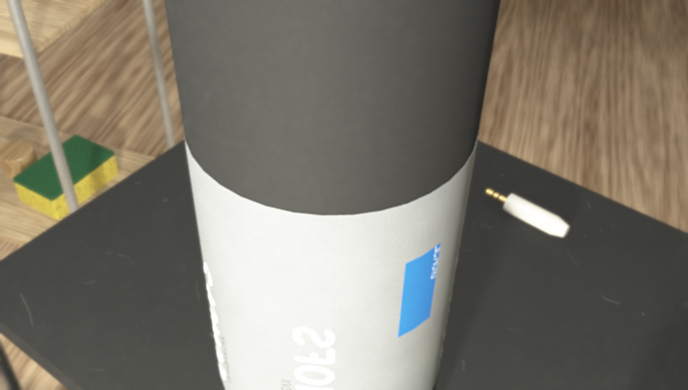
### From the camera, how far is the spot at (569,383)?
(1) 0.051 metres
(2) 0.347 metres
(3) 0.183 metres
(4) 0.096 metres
2

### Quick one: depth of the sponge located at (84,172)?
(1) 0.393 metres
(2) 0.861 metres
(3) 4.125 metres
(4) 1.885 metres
2

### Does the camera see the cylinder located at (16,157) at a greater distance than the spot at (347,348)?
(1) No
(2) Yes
2

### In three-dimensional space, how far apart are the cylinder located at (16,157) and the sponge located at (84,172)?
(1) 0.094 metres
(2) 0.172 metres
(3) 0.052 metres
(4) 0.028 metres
1

